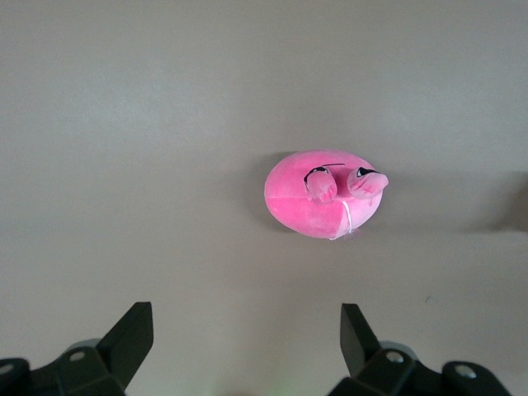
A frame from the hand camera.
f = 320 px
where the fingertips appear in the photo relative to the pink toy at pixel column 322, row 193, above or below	Below.
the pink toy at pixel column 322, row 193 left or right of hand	Right.
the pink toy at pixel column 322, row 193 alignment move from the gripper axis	85 millimetres right and 49 millimetres up.
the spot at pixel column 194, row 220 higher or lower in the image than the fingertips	Higher.
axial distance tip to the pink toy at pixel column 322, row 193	274 millimetres.
